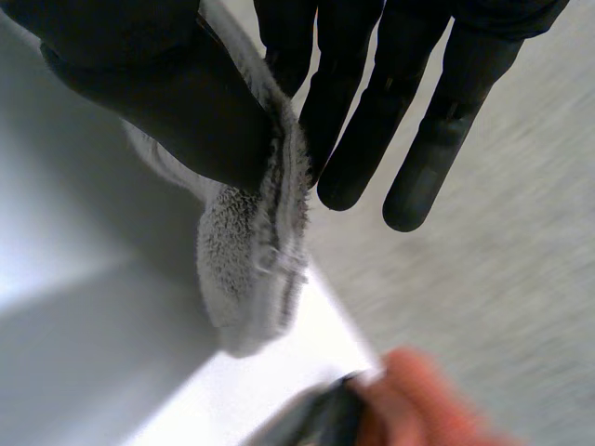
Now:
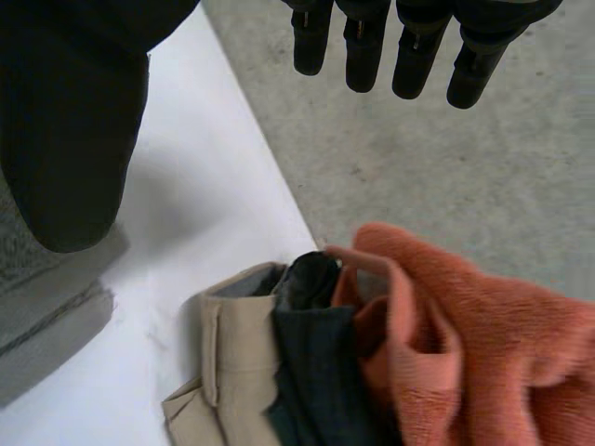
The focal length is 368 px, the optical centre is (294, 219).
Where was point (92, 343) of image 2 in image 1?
out of view
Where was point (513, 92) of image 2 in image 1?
[523, 184]
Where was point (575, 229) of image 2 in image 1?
out of view
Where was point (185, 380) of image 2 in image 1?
out of view
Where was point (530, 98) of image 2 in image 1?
[541, 187]
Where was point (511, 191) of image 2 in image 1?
[546, 274]
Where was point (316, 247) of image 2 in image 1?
[364, 346]
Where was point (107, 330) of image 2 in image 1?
out of view
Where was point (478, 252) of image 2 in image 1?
[527, 337]
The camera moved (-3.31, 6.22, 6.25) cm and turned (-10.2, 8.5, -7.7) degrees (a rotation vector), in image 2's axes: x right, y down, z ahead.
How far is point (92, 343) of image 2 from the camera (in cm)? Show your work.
In image 1: out of view, so can't triangulate
Depth by eye ≈ 17.3 cm
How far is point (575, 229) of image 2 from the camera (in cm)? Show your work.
In image 1: out of view, so can't triangulate
Depth by eye ≈ 50.4 cm
